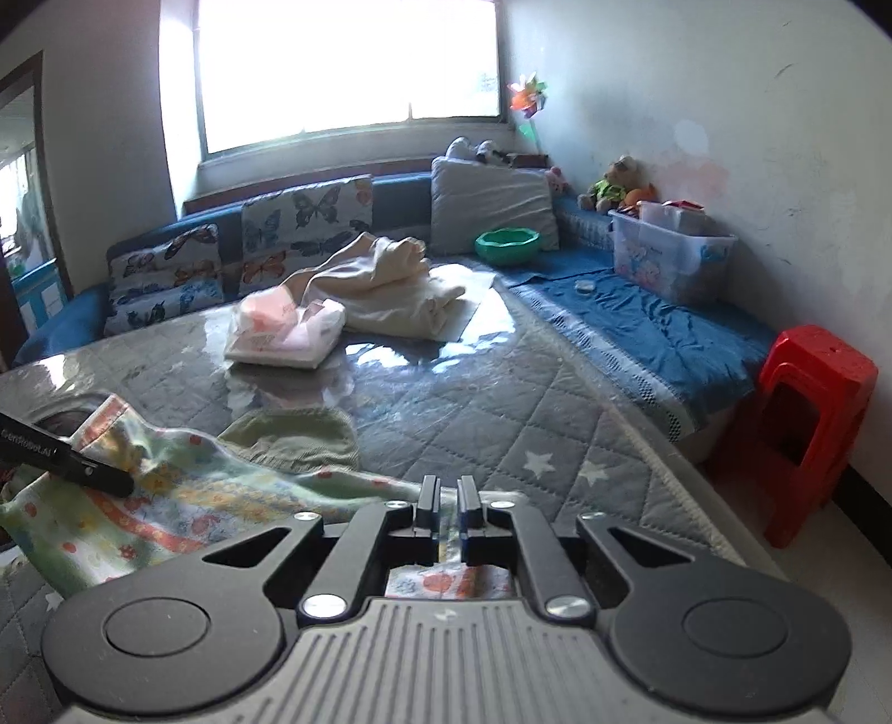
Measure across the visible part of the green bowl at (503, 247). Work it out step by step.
Physical size: about 26.2 cm
Edge pixels: (475, 248), (539, 246)
Apparent size = sqrt((539 - 475)^2 + (248 - 246)^2) = 64 px
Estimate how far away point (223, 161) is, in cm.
202.2
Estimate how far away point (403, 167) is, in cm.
209.7
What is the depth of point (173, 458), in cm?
23.9
